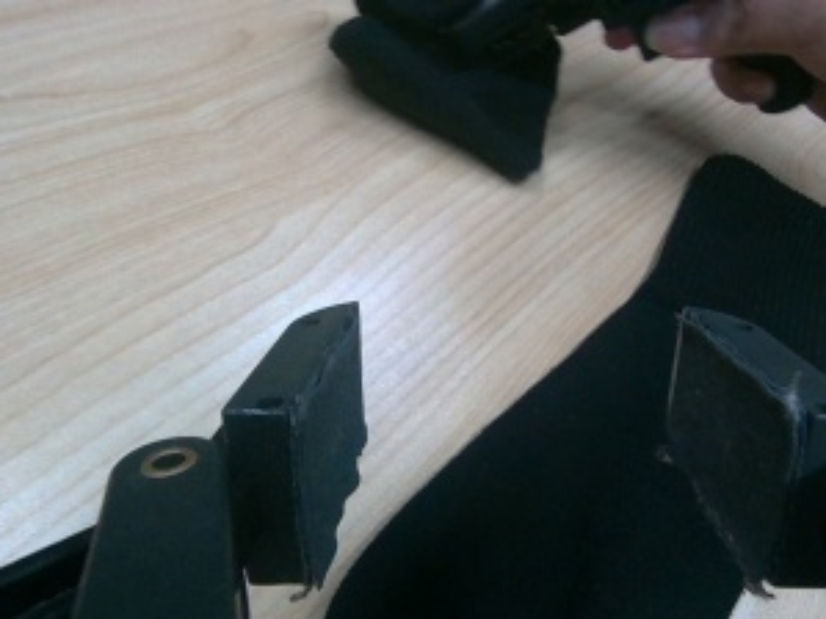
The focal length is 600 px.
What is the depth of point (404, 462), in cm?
15.6
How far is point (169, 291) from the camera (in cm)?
16.9
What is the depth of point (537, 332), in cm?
19.5
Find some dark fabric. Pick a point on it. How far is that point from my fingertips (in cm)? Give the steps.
Where the fingertips would meet: pixel (515, 371), depth ~ 11.4 cm
Dark fabric: pixel (548, 559), depth ~ 14.8 cm
Forward = object depth - fingertip depth = 14.8 - 11.4 = 3.4 cm
Right of the fingertips ~ 1.1 cm
Down from the fingertips ~ 4.9 cm
Straight-line distance = sqrt(forward**2 + right**2 + down**2) = sqrt(3.4**2 + 1.1**2 + 4.9**2) = 6.1 cm
